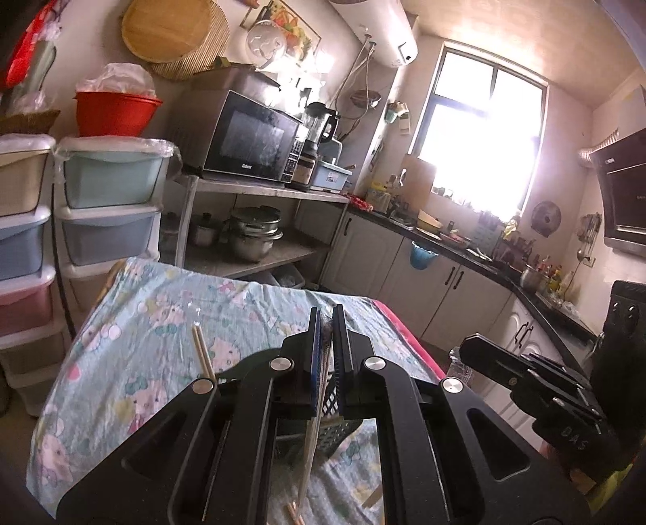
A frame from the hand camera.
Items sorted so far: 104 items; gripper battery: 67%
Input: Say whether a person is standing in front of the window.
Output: No, nobody is standing in front of the window.
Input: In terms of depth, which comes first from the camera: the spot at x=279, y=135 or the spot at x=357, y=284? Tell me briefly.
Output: the spot at x=279, y=135
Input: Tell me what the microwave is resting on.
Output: The microwave is resting on the top of a metal shelf rack.
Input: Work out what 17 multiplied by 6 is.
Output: 17 multiplied by 6 is 102.
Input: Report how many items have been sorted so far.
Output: 104 items
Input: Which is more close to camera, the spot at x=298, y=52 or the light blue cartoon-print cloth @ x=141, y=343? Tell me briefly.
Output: The light blue cartoon-print cloth @ x=141, y=343, I think.
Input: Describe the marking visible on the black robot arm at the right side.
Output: It has small light-coloured lettering printed on its dark surface.
